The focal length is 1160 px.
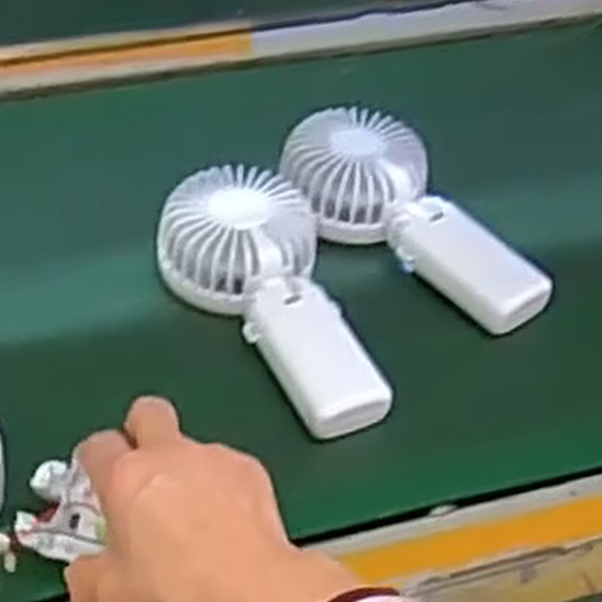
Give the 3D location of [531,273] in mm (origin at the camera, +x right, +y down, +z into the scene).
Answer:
(127, -14, 650)

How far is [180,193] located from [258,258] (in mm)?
74

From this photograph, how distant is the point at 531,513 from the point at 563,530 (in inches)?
0.63

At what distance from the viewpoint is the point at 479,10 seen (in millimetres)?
936

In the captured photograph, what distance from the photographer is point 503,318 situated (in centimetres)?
64.1

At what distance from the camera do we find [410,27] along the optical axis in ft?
3.015

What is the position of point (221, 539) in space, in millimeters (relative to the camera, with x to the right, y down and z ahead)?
(-29, 88, 421)

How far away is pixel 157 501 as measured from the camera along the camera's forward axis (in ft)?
1.410

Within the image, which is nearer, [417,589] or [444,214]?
[417,589]

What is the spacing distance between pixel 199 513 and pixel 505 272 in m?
0.287

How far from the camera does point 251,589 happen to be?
0.407m

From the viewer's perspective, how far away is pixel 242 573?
16.24 inches

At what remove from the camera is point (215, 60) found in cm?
84.7

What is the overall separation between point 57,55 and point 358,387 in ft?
1.256

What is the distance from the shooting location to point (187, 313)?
64.4cm

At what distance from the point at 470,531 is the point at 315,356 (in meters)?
0.121

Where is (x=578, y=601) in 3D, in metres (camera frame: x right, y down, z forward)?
(0.125, 0.135, 0.519)

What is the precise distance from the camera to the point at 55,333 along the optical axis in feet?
2.160

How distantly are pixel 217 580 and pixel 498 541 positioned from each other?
17.1 centimetres

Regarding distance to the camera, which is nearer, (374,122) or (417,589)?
(417,589)
